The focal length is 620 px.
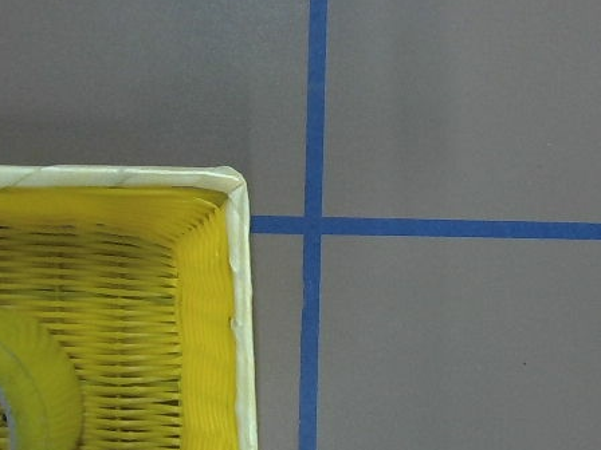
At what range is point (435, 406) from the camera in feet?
1.160

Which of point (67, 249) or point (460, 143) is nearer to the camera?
point (67, 249)

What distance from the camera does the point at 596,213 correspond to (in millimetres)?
364

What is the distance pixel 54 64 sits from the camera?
34.2 cm

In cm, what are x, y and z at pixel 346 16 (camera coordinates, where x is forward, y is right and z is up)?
(35.5, 2.7, 12.0)

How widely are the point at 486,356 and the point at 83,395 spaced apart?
0.224m

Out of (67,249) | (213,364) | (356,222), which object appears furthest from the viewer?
(356,222)

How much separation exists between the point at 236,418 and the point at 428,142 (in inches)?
7.38

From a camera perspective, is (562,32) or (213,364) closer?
(213,364)

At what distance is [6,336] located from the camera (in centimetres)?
30.2

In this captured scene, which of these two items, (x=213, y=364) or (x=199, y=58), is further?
(x=199, y=58)

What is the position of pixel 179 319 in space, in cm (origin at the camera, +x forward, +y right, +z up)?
(32.8, -6.3, -5.0)

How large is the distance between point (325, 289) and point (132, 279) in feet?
0.343

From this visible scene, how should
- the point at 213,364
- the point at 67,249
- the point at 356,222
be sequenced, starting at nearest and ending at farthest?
the point at 213,364 → the point at 67,249 → the point at 356,222

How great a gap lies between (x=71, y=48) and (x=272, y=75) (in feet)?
0.360

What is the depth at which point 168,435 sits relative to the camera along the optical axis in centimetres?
33.2

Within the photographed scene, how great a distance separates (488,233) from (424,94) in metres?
0.090

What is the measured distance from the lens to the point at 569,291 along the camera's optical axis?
0.361 meters

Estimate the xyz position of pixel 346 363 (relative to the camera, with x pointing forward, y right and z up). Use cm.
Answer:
(35.0, 2.6, -7.9)

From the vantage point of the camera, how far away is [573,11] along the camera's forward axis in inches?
14.39

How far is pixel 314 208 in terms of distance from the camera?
1.150 feet

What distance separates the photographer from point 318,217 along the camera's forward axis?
1.150ft

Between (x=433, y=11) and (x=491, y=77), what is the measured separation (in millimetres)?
51
